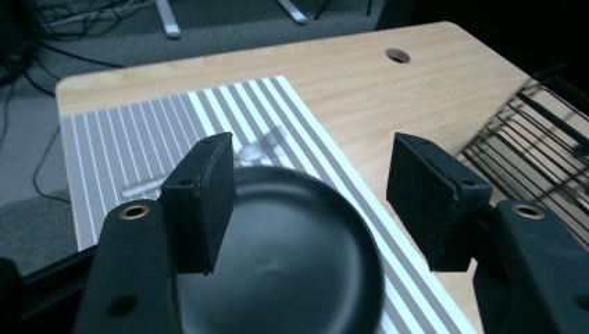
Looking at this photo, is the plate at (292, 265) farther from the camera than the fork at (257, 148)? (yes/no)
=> No.
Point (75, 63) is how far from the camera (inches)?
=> 54.3 inches.
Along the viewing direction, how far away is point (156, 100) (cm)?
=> 40.1 centimeters.
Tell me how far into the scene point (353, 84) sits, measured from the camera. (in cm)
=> 49.2 centimeters.
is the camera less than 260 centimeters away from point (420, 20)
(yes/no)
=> Yes.
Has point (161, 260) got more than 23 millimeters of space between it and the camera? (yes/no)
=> Yes.
